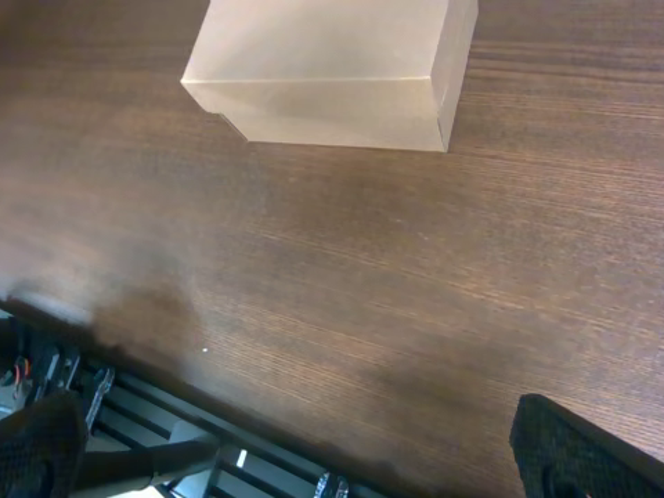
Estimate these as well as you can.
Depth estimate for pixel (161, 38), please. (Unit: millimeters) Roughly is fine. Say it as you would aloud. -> five hundred thirty-two millimetres
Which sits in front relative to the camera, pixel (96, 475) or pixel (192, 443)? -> pixel (96, 475)
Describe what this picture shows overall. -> A pale box sits near the top of a brown, wood-grained surface. Dark gripper parts reach in at the lower left and lower right. Along the bottom left, beyond the edge of the surface, there is some dark and grey equipment with a few thin wires.
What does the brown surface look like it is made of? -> It looks like wood or a wood-effect laminate.
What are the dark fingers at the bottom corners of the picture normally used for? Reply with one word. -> Gripping
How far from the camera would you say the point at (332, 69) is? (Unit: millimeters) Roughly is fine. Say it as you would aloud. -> two hundred ninety-seven millimetres
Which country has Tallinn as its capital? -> Estonia
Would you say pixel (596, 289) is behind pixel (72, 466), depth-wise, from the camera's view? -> yep
